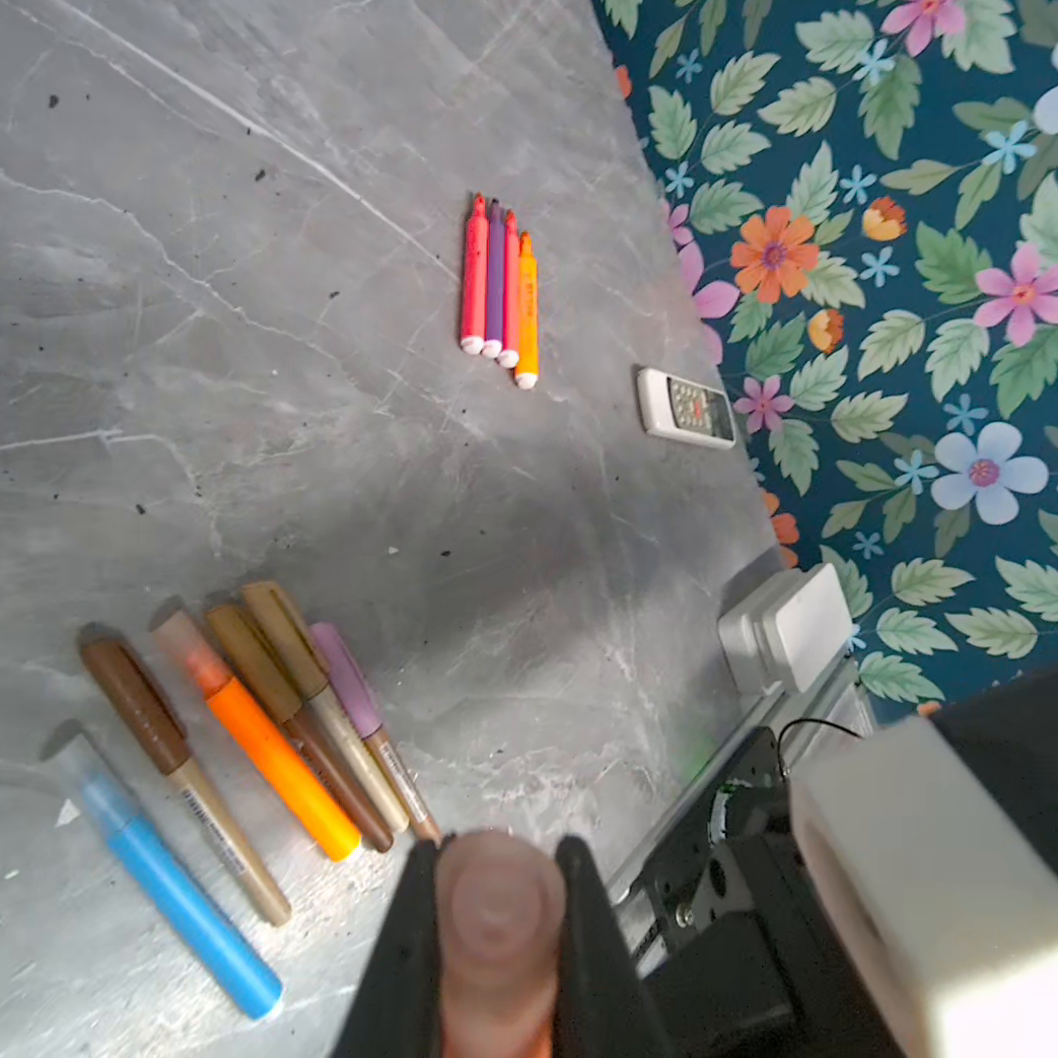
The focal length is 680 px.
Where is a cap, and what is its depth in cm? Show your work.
Location: (346, 679)
Edge pixels: (322, 623), (372, 734)
Span in the image = √((372 − 322)² + (734 − 623)²) = 122 px
Physical span ≈ 5.7 cm
Distance from the camera = focal length × physical span ÷ span in the image = 680 × 5.7 ÷ 122 = 31.8 cm
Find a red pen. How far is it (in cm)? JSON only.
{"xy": [475, 226], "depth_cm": 48.0}
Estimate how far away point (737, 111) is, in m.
0.704
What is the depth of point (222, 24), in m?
0.388
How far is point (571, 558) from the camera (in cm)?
48.2
